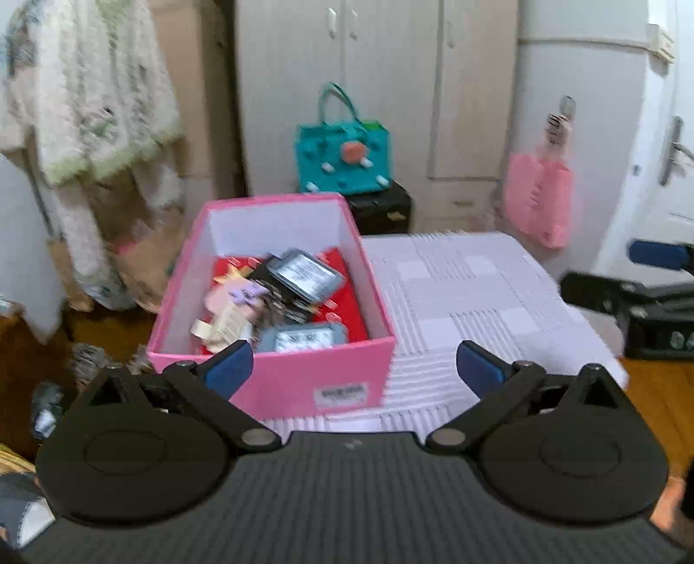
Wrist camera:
The distance from the camera to the surface at 376,336 is 31 cm.
From the viewpoint of this photo, the surface at 449,139 is 118 cm away.
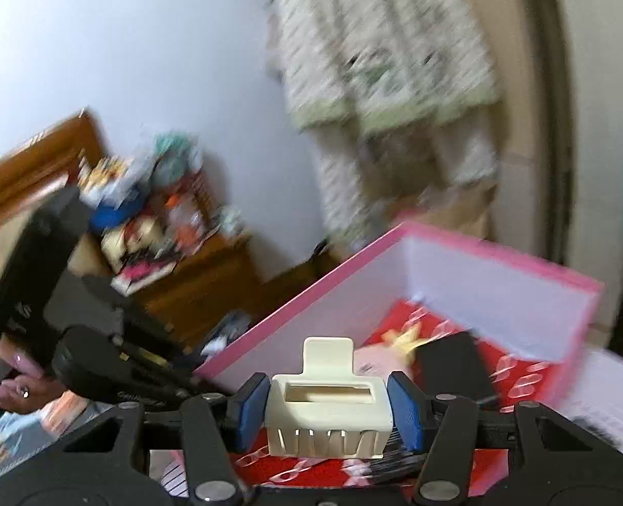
The distance from the camera to the surface at 3,254 is 100 cm.
From the viewpoint of this photo, the surface at 247,180 is 151 cm away.
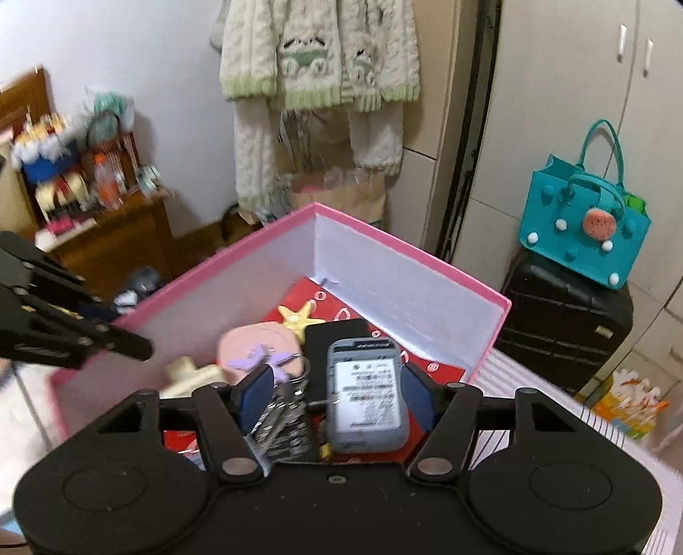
The distance from the camera to the surface at 407,59 is 80 cm.
From the viewpoint of this photo, the surface at 74,356 is 14 cm away.
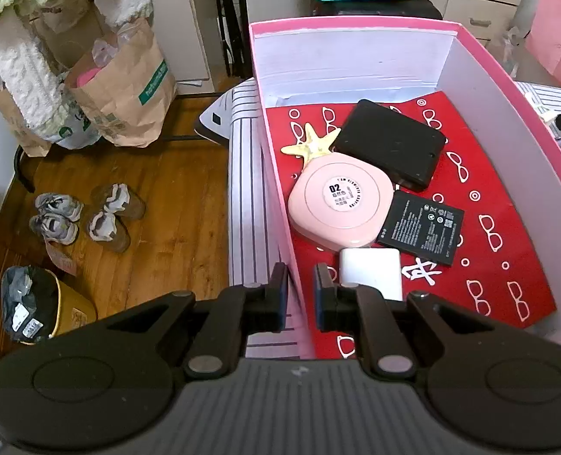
The distance from the camera to the surface at 383,363 is 6 cm.
From the viewpoint of this photo, the surface at 494,48 is 93 cm away.
